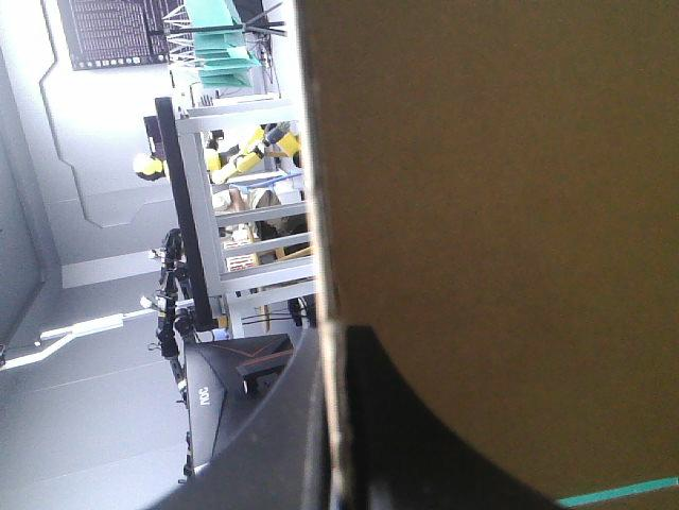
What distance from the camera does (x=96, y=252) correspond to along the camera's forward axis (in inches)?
175.33

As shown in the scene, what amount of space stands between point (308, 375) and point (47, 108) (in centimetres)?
463.1

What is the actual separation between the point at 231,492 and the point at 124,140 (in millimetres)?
4573

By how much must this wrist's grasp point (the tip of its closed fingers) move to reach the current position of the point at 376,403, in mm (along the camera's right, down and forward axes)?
(5, -4, -36)

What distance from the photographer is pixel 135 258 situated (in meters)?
4.53

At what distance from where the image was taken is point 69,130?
4.14 meters

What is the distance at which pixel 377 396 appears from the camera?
86mm

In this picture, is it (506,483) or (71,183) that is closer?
(506,483)

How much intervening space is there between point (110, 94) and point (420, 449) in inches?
180.20

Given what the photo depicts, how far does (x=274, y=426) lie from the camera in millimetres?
78

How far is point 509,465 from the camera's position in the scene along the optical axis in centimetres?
16.8

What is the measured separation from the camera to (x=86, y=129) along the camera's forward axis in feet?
13.66

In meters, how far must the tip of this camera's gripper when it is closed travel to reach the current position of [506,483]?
0.06

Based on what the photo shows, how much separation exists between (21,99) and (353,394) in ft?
15.38

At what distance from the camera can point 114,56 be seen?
4.11 metres

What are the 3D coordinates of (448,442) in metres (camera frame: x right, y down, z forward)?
(0.016, 0.029, 0.073)

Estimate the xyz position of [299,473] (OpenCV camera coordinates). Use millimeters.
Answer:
(-4, 30, 65)

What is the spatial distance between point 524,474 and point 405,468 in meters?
0.12

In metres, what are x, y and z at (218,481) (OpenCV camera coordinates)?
(-0.014, 0.031, 0.064)

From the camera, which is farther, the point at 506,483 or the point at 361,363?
the point at 361,363

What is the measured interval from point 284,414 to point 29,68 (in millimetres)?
4675

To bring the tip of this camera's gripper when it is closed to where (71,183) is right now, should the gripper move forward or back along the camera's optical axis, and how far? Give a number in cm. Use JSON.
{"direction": "forward", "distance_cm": 412.9}

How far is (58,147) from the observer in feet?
13.61

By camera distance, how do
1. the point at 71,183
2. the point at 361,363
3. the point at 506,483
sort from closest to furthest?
the point at 506,483 → the point at 361,363 → the point at 71,183

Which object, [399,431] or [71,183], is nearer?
[399,431]

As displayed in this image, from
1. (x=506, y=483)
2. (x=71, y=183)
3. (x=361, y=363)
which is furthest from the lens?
(x=71, y=183)
